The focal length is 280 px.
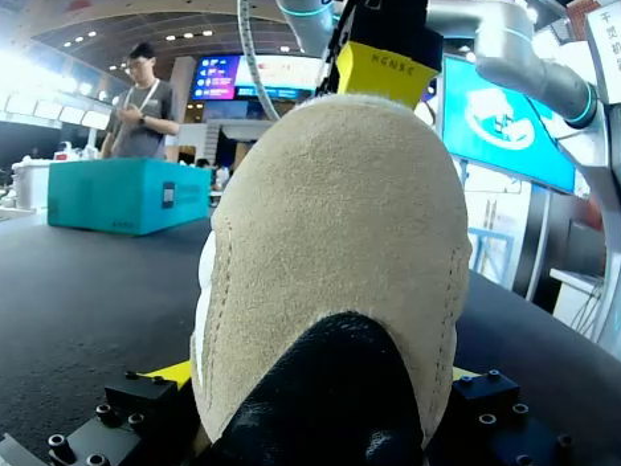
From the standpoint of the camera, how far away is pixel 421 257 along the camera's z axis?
56mm

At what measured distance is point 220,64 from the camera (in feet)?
21.502

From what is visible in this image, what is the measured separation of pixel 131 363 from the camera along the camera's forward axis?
125mm

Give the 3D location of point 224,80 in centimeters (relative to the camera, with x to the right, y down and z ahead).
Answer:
(-235.3, -424.4, 665.0)

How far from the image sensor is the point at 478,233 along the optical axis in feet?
7.010

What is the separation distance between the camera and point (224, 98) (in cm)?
677.1

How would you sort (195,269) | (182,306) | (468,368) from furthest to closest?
(195,269) > (182,306) > (468,368)

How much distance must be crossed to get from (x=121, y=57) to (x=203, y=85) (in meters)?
2.567

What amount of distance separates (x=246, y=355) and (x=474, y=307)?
0.324 metres

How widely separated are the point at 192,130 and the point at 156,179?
6876mm

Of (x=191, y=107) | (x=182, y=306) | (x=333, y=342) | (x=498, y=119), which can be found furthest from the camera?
(x=191, y=107)

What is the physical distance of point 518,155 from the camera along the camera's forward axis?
4.276ft

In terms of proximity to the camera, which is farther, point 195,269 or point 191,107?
point 191,107

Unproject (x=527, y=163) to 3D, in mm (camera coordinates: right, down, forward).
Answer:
(1316, -455, 1296)

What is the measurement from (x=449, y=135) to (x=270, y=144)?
5.339ft

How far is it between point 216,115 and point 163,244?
7602 millimetres

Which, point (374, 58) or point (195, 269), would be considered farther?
point (195, 269)

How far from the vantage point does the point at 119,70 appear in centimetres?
500.8

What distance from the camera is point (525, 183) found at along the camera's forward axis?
162.2cm

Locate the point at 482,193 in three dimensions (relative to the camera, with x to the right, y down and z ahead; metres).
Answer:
(2.430, -0.596, 3.420)

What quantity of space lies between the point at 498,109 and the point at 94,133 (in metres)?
7.326

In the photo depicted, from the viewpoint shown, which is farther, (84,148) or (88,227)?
(84,148)

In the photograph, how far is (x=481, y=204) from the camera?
3449mm
